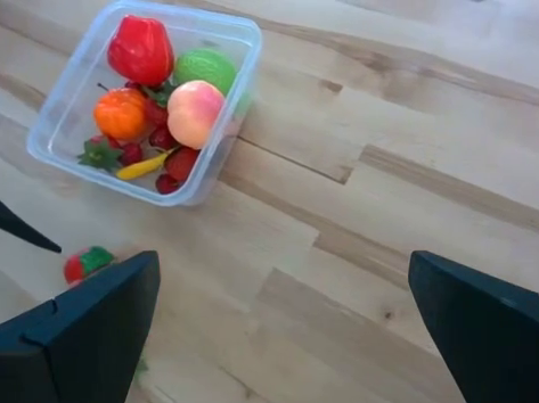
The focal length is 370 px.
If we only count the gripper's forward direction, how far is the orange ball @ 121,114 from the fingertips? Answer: The orange ball @ 121,114 is 0.245 meters ahead.
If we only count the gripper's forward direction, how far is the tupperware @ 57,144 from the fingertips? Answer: The tupperware @ 57,144 is 0.233 meters ahead.
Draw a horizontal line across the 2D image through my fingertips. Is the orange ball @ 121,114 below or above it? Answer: The orange ball @ 121,114 appears above the fingertips in the 2D image.
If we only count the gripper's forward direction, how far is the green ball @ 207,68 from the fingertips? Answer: The green ball @ 207,68 is 0.247 meters ahead.
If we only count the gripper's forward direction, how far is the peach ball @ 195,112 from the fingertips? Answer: The peach ball @ 195,112 is 0.198 meters ahead.
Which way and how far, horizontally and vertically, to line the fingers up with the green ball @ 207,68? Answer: 0.056 meters to the left and 0.052 meters up.
